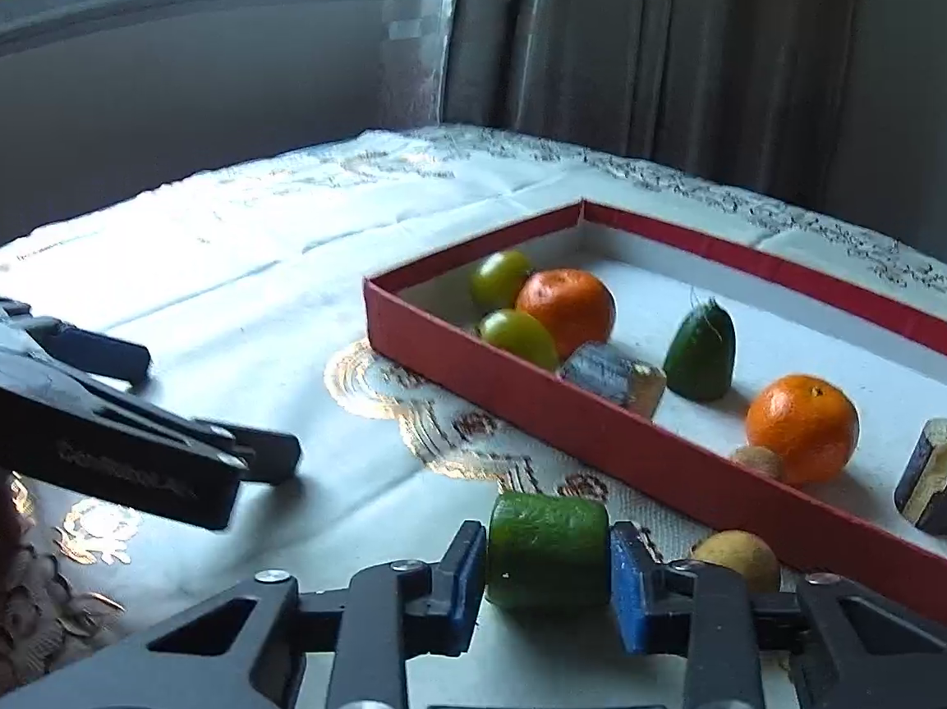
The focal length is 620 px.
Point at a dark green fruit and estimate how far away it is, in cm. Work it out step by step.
Position in the image: (701, 353)
Endpoints: (692, 402), (709, 298)
Apparent size = √((709 − 692)² + (402 − 298)²) = 105 px
True size ≈ 4.6 cm
Depth = focal length × true size ÷ apparent size = 620 × 4.6 ÷ 105 = 27.2 cm
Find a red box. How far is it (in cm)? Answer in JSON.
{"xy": [635, 455], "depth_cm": 20.5}
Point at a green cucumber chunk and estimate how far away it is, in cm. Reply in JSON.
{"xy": [549, 550], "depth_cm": 14.0}
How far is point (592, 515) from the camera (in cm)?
14.6
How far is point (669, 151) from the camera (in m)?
0.98
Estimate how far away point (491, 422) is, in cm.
24.3
